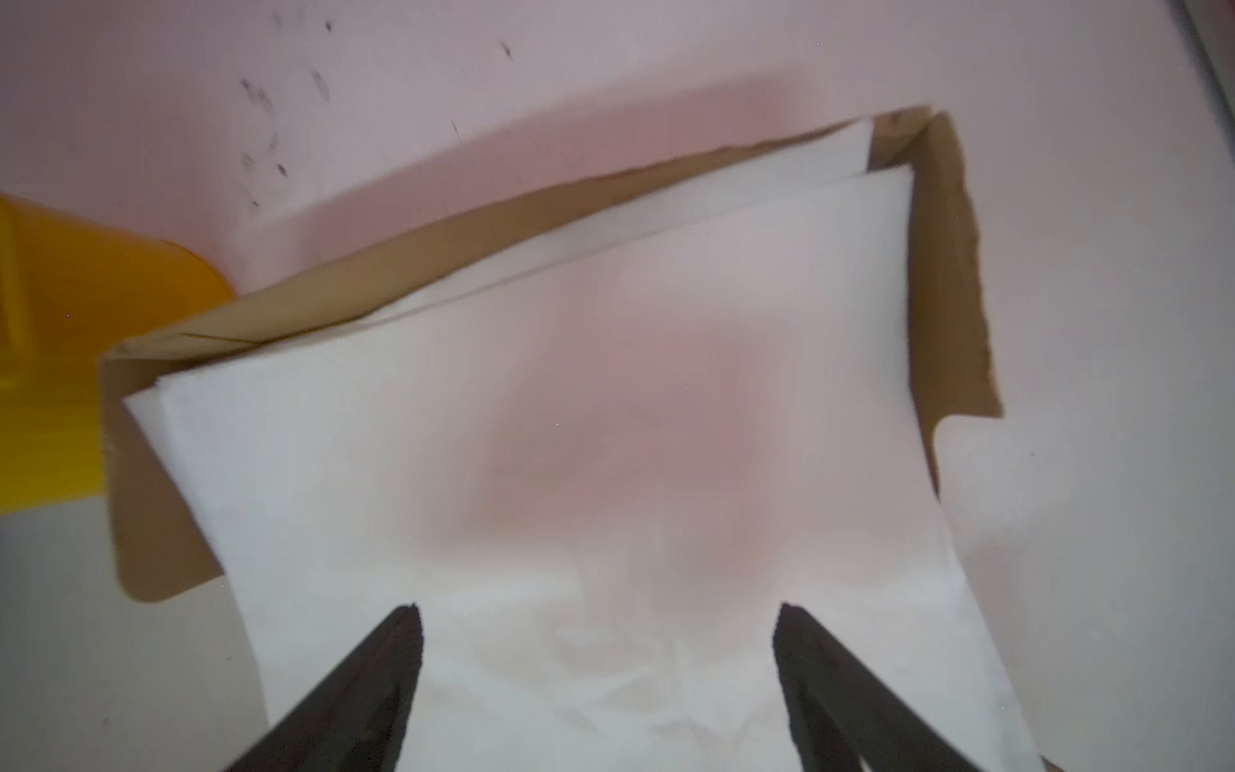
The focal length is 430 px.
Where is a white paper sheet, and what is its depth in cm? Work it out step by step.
Location: (611, 454)
Opposite edges: (246, 626), (927, 477)
Apparent span = √((927 - 246)² + (626 - 477)²) = 697 px
True span ≈ 20.5 cm
Distance = focal length × true span / apparent span = 430 × 20.5 / 697 = 12.6 cm
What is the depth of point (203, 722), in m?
0.174
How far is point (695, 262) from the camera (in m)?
0.110
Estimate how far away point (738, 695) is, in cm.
11.7
